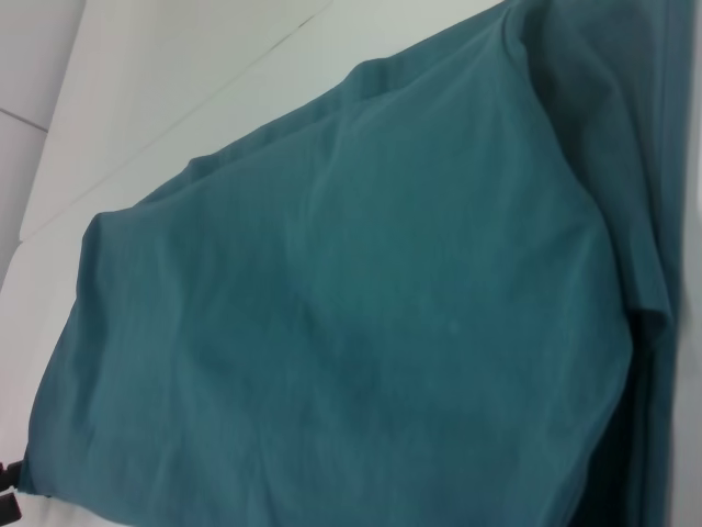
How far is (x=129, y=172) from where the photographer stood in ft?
2.076

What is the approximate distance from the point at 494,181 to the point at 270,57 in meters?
0.275

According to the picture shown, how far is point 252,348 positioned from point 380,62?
17.2cm

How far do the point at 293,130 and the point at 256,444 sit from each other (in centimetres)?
19.7

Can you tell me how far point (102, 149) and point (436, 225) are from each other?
55.1 cm

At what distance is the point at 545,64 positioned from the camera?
273mm

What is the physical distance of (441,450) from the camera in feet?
0.805

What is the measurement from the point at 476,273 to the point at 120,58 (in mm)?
684

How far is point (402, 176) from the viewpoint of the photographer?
1.028 ft

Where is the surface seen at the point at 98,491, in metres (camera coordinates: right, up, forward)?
(-0.170, -0.147, 0.443)

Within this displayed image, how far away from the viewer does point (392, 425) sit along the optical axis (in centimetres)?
26.8

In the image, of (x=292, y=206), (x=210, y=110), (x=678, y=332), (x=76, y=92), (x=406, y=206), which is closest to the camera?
(x=678, y=332)

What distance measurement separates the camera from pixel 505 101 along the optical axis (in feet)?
0.921

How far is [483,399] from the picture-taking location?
0.789 ft

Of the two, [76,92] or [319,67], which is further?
[76,92]

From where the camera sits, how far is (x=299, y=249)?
35.9 centimetres

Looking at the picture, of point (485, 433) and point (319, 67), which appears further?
point (319, 67)

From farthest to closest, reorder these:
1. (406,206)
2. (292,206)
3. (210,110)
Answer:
1. (210,110)
2. (292,206)
3. (406,206)

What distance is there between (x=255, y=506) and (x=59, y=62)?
912 mm

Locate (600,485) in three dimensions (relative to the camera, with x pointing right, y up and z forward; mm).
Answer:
(75, -67, 208)

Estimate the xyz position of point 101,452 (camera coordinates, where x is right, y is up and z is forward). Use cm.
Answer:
(-17.3, -12.5, 45.4)

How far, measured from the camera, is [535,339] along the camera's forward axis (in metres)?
0.232

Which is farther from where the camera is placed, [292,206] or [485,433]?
[292,206]
